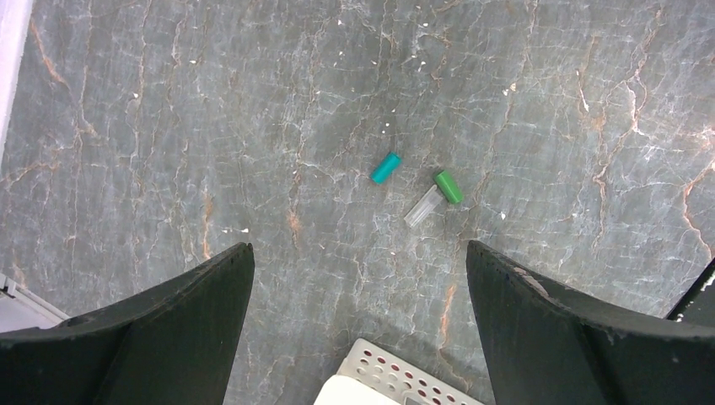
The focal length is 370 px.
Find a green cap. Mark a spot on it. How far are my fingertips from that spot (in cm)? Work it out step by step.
Where the fingertips would meet: at (358, 249), depth ≈ 14.9 cm
Green cap: at (445, 181), depth ≈ 32.1 cm
Ahead = object depth − fingertip depth = 32.1 − 14.9 = 17.2 cm
Right of the fingertips ≈ 7.4 cm
Down from the fingertips ≈ -3.8 cm
Distance = √(ahead² + right² + down²) = √(17.2² + 7.4² + (-3.8)²) = 19.1 cm
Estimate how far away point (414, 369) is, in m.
0.360
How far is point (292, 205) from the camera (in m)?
0.368
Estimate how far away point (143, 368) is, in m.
0.074
